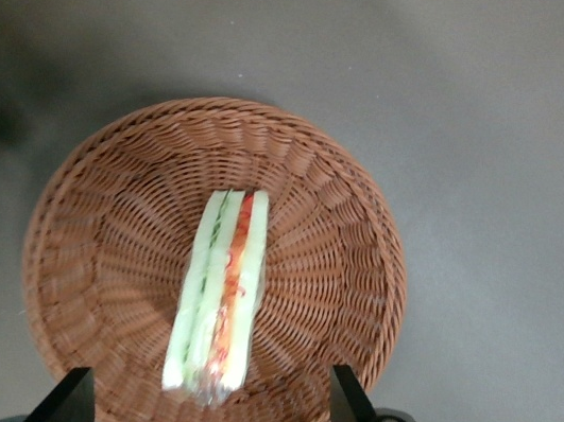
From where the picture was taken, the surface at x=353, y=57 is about 34.8 cm away.
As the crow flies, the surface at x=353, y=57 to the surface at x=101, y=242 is 26.6 cm.
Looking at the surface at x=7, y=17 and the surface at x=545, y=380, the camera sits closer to the surface at x=7, y=17.
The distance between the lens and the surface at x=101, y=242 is 34.8 cm.
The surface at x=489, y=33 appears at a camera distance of 34.9 cm.
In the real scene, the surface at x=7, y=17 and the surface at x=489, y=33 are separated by 40.2 cm, point to point.
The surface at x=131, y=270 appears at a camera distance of 35.1 cm.
